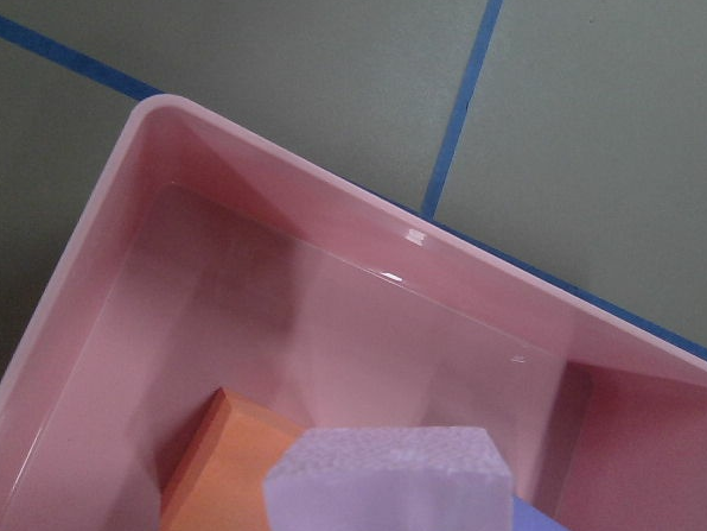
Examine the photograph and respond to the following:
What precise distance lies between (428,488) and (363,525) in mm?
17

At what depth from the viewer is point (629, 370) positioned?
13.05 inches

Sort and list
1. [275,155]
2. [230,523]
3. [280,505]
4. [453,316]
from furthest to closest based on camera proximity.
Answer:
1. [453,316]
2. [230,523]
3. [275,155]
4. [280,505]

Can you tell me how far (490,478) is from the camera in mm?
115

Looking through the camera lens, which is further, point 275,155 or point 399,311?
point 399,311

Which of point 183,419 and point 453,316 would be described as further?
point 453,316

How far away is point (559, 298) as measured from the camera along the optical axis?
247mm

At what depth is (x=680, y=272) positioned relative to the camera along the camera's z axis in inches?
16.05

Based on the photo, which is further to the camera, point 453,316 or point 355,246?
point 453,316

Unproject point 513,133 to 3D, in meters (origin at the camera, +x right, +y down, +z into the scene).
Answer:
(0.106, -0.087, 0.364)

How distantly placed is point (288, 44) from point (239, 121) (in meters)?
0.055

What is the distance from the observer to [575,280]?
0.376 meters

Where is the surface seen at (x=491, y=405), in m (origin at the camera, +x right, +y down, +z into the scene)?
(0.087, 0.088, 0.348)

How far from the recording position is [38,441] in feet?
0.870

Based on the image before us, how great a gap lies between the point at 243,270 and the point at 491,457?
0.205 m

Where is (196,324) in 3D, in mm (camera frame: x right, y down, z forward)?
(-83, 31, 292)

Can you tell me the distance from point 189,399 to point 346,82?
0.201 metres

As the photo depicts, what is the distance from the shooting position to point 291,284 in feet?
1.015

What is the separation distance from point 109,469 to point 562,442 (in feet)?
0.904

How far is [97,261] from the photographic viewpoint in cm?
22.1

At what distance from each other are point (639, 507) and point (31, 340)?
0.323 metres

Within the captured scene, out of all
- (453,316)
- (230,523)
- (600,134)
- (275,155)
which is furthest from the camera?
(600,134)

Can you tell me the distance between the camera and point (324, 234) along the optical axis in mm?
288
